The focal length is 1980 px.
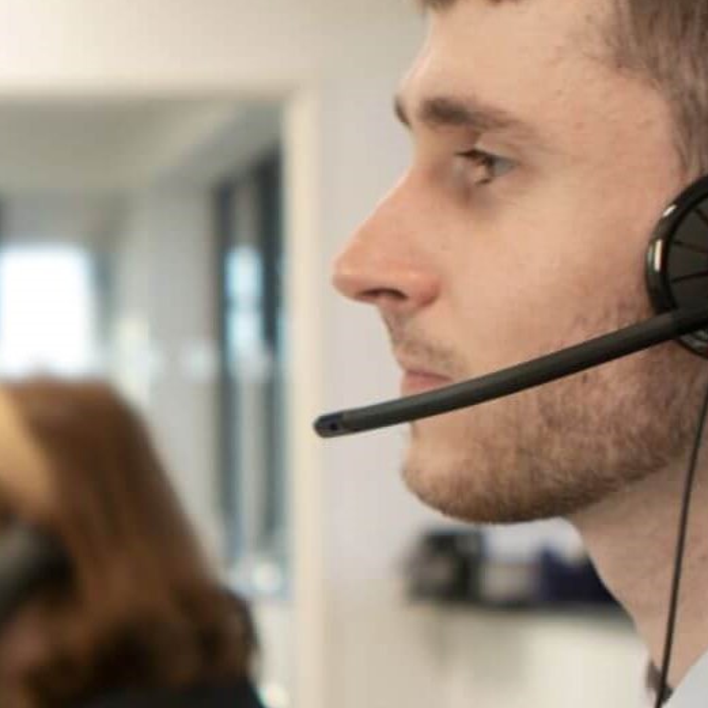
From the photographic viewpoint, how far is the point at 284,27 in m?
2.15

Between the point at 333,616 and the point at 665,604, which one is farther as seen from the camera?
the point at 333,616

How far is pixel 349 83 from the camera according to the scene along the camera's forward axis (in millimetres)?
2131

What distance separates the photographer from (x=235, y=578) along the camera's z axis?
199 centimetres

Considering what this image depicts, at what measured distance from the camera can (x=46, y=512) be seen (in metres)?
1.62

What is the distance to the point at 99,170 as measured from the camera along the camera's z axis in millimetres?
2912

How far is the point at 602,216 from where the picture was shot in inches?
27.1

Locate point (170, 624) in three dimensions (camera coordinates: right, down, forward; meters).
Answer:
(-0.14, 0.21, 1.53)

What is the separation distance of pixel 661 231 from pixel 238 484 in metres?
2.27

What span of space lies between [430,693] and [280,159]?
896mm

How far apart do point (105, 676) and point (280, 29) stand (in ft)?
2.93

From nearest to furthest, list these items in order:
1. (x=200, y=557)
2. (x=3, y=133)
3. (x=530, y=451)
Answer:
1. (x=530, y=451)
2. (x=200, y=557)
3. (x=3, y=133)

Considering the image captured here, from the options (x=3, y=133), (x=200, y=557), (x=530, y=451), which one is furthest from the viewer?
(x=3, y=133)

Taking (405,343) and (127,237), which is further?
(127,237)

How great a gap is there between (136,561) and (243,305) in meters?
1.07

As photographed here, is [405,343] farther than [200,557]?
No

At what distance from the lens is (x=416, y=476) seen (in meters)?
0.72

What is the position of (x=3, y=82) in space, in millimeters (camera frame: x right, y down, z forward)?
(-489, -377, 2793)

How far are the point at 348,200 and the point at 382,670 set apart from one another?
5.12 ft

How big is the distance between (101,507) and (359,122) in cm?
68

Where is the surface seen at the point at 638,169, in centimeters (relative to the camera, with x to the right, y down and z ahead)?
(10, -6, 69)

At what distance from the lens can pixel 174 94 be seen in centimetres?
280

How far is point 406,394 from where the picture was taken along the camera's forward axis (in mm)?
713
